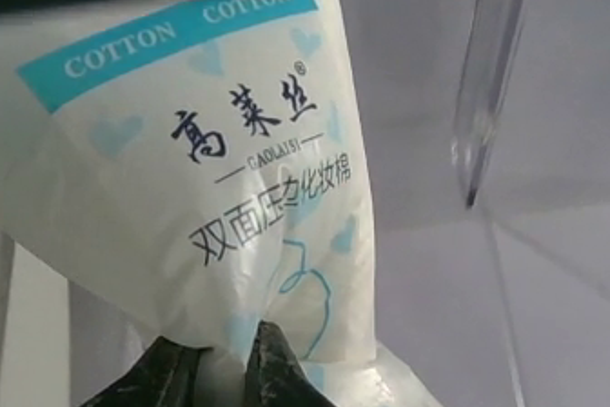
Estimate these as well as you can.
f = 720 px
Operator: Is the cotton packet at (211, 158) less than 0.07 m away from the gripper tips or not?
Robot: Yes
